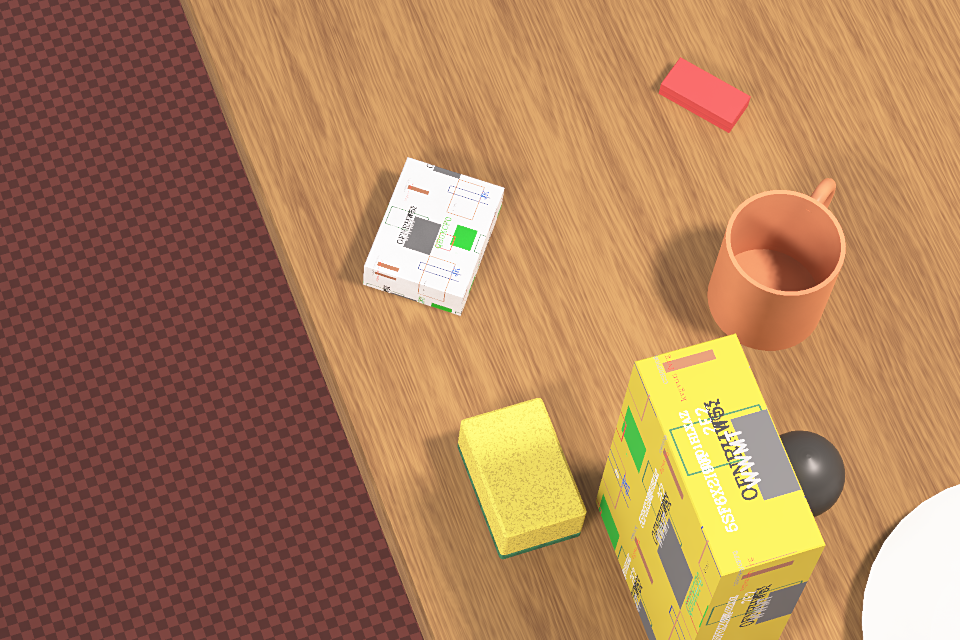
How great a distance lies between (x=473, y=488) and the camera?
1.655 meters

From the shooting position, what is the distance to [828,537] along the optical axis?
1659mm

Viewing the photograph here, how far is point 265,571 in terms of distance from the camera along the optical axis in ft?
8.418

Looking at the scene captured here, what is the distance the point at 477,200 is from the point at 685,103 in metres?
0.176

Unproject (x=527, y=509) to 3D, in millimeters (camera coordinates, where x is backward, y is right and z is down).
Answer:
(-1611, 30, 118)

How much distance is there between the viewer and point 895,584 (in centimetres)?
163.1

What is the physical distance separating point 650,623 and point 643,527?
7.8 centimetres

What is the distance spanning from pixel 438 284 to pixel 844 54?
1.177 feet

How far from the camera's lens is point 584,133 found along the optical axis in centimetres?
178.6

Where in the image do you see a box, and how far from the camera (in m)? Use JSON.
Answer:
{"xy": [705, 500], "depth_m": 1.441}

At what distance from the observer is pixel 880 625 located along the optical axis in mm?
1615

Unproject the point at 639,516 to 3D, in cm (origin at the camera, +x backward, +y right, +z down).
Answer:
(-156.0, 9.7, 11.9)

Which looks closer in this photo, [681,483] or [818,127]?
[681,483]

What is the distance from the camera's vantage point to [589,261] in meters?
1.740

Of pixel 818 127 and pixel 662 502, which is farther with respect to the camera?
pixel 818 127

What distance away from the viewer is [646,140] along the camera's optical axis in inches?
70.34

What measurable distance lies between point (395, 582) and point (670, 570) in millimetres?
1072

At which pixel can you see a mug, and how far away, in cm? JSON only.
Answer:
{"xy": [780, 259], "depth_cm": 174.6}

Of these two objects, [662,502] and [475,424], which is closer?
[662,502]
